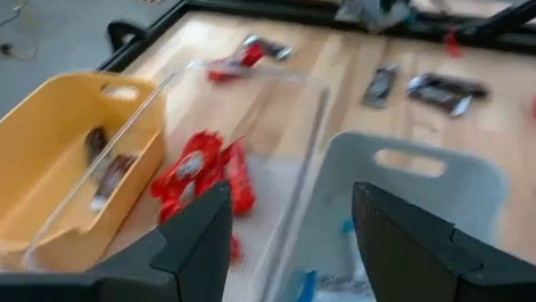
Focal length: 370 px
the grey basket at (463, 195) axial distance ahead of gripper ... 18cm.
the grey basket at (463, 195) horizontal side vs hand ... Right.
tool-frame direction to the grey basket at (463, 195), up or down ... Down.
